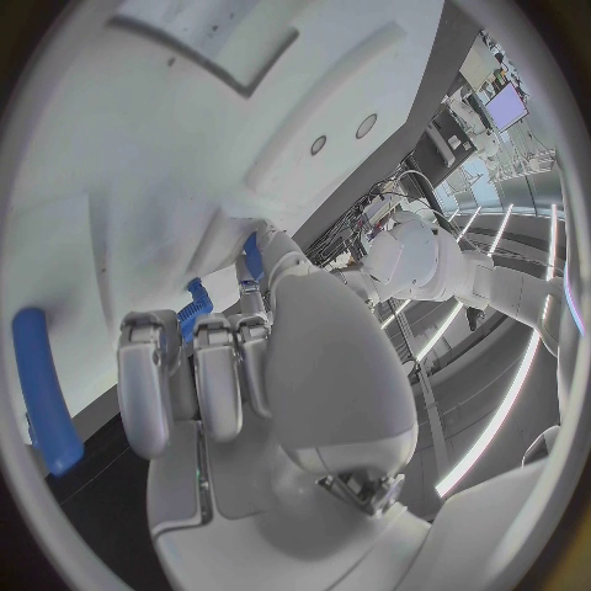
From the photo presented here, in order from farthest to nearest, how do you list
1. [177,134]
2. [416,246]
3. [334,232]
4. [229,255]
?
1. [334,232]
2. [416,246]
3. [229,255]
4. [177,134]

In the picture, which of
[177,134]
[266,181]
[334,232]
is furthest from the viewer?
[334,232]

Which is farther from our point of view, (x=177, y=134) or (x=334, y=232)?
(x=334, y=232)

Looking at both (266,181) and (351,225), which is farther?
(351,225)

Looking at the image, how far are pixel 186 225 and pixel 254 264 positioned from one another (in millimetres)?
62

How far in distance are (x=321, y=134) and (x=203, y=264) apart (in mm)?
99

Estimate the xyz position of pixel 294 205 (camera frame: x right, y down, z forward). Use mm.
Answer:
(4, -64, 139)

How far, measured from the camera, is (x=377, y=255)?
18.0 cm

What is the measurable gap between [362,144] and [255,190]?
0.107m

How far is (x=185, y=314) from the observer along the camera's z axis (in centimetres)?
14.9

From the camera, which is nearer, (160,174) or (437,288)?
(160,174)

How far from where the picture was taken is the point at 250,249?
126 millimetres

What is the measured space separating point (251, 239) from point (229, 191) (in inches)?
1.82

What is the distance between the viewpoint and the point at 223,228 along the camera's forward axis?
9.1 centimetres

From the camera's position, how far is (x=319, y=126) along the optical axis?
0.228 ft

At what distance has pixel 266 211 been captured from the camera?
0.377 ft

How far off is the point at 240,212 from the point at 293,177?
1.58 inches

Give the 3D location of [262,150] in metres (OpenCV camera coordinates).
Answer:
(-0.014, -0.058, 0.070)

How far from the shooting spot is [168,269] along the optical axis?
0.285ft

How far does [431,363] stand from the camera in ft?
8.543

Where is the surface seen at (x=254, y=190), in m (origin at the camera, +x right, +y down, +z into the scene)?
(-0.021, -0.049, 0.087)

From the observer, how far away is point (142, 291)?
0.078 meters

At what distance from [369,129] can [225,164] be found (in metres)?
0.115
